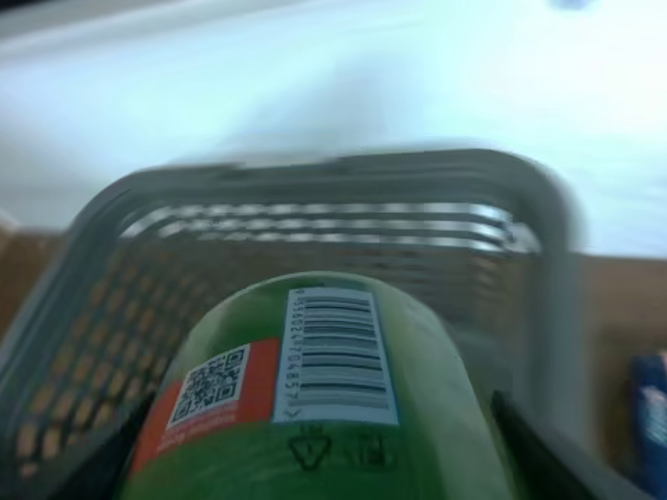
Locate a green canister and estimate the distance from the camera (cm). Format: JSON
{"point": [309, 375], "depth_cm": 7}
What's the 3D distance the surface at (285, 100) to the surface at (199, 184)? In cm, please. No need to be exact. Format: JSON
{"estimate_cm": 13}
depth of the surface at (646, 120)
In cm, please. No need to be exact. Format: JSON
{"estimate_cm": 37}
